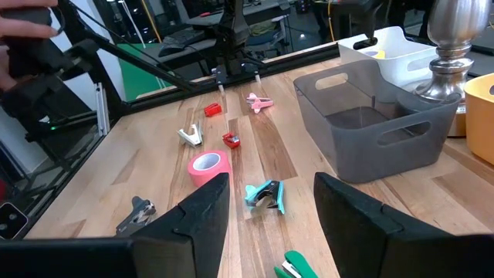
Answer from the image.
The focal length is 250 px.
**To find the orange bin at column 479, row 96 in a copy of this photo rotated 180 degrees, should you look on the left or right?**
left

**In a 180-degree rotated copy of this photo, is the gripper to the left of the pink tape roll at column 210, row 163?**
yes

